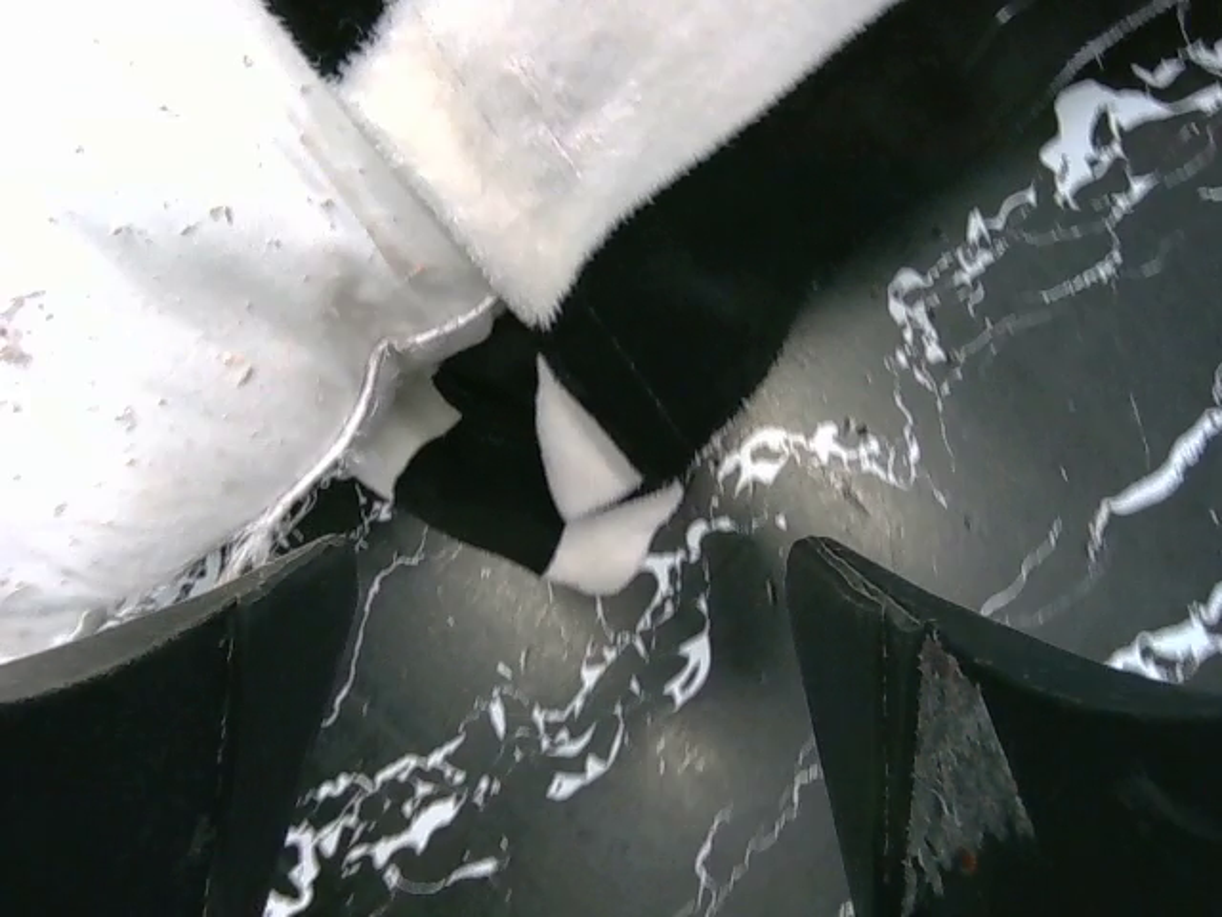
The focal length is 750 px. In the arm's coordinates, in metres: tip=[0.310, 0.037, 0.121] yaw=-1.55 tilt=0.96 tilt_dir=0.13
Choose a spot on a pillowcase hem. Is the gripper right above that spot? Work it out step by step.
Pillowcase hem: at (631, 251)
Going straight down, the gripper lands at: (623, 537)
Gap right in the picture ≈ 0.010 m
Gap up in the picture ≈ 0.065 m
Picture right, in the arm's axes = (cos(yaw), sin(yaw)) = (cos(-1.55), sin(-1.55)) = (0.021, -1.000)
Picture up, in the arm's axes = (-sin(yaw), cos(yaw)) = (1.000, 0.021)
Move = gap right · picture right + gap up · picture up = 0.010 · (0.021, -1.000) + 0.065 · (1.000, 0.021) = (0.065, -0.009) m
New position = tip + move = (0.310, 0.037) + (0.065, -0.009) = (0.375, 0.028) m
Length of the move = √(0.065² + (-0.009)²) = 0.066 m
Lined up (within 0.02 m)? 0.066 ≥ 0.02, so no
